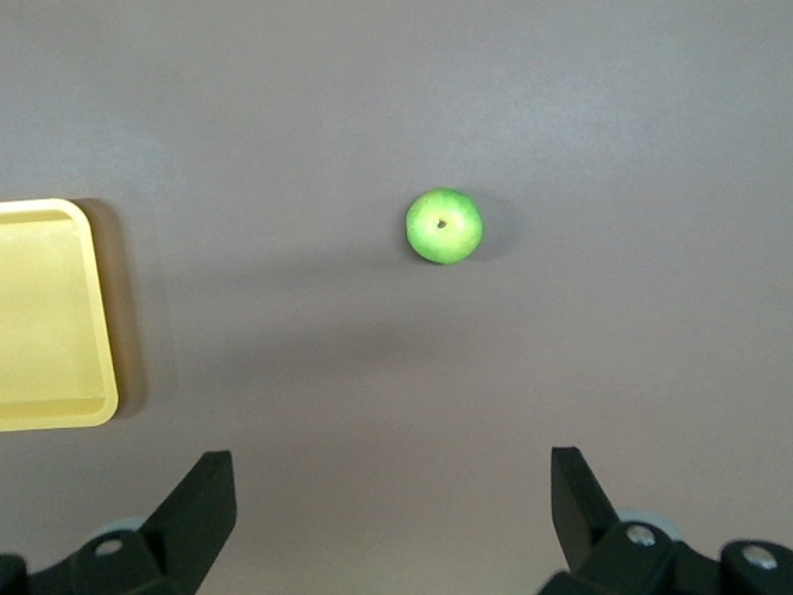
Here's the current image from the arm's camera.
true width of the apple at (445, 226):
0.073 m
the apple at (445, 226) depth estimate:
0.522 m
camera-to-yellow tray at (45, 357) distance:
0.636 m
